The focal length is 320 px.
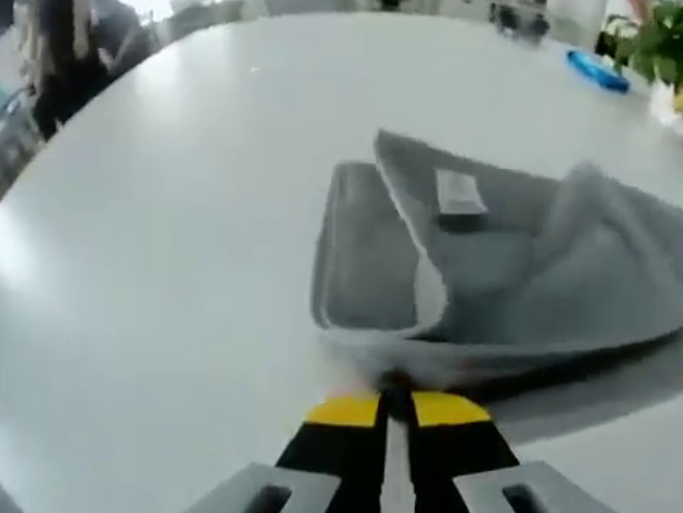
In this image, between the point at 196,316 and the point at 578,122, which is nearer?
the point at 196,316

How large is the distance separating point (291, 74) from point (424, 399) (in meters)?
0.445

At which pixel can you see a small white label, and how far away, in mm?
(460,192), 190 mm

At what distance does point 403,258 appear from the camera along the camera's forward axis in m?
0.167

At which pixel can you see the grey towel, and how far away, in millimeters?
(529,279), 147 millimeters

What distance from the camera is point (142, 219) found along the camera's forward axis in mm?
227

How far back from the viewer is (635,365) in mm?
118

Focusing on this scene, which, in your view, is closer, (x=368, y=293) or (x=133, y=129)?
(x=368, y=293)

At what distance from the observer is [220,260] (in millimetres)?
193

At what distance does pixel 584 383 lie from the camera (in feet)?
0.395

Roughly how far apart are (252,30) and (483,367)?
3.084 ft

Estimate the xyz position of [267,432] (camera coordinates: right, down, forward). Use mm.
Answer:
(-36, 79, 128)

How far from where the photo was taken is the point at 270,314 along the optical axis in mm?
167

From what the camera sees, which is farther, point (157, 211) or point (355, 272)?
point (157, 211)

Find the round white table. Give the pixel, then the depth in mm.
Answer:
[168,251], 202 mm

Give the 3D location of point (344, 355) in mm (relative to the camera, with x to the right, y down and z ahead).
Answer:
(1, 47, 148)

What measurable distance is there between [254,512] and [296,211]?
0.186 metres

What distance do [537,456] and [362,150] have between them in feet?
0.818

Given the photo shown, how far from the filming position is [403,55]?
45.2 centimetres

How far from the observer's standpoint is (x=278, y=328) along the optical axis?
0.530ft
